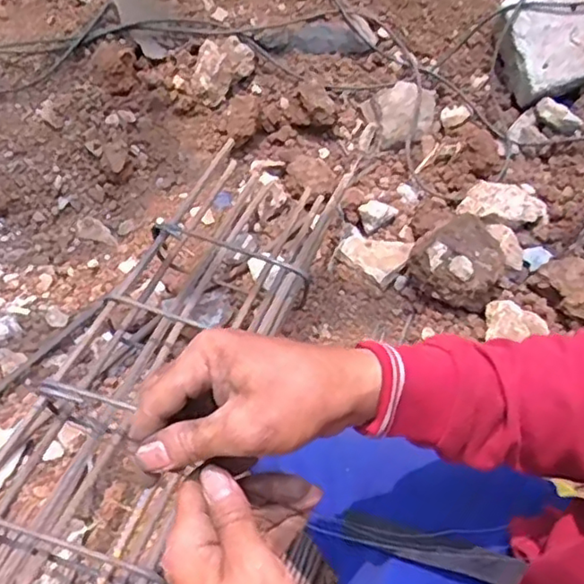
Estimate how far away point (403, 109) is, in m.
1.23
